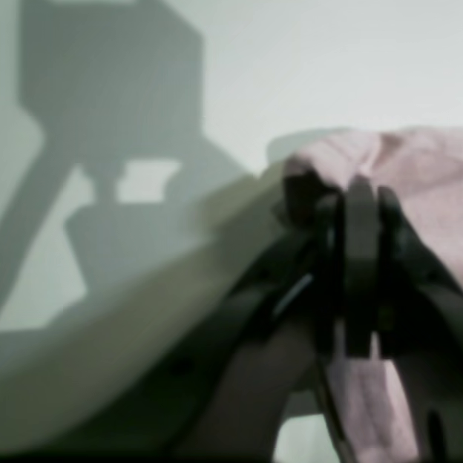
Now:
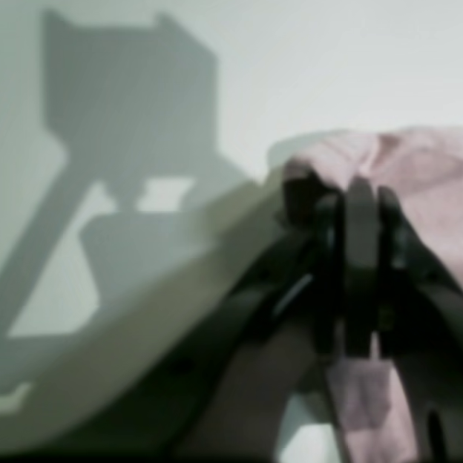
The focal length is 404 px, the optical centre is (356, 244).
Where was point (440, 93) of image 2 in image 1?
out of view
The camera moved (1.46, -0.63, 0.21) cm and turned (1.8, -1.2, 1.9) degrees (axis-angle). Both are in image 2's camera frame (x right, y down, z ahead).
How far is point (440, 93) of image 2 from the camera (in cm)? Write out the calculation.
Same point in image 1: out of view, so can't triangulate
Estimated depth ~ 13.5 cm
